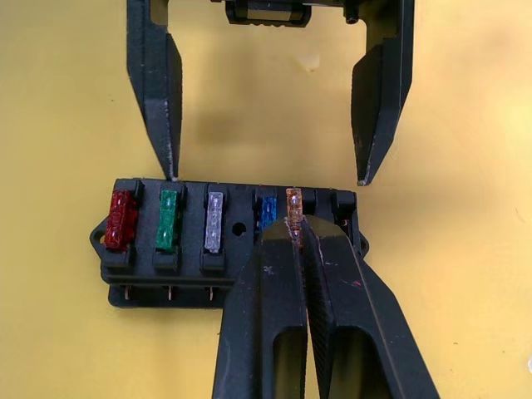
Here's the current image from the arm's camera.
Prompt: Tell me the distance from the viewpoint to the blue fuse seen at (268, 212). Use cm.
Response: 12.3 cm

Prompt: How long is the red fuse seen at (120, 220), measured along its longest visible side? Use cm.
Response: 2.1 cm

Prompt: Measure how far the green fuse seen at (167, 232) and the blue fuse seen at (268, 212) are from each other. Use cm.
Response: 3.7 cm

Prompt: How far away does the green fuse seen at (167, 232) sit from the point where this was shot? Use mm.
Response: 116 mm

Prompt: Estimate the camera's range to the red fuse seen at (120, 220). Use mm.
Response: 114 mm

